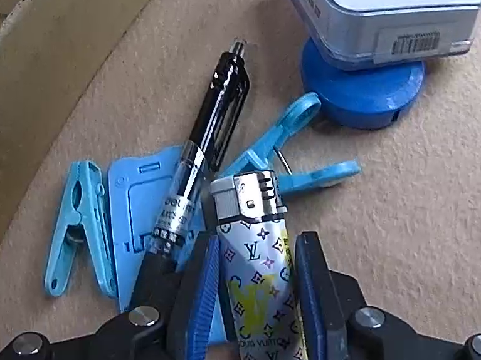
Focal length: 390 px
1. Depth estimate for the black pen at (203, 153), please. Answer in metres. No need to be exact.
Around 0.14m.
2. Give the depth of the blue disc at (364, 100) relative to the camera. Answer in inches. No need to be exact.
Around 5in.
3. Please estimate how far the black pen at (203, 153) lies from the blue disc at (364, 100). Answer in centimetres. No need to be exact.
Around 6cm.
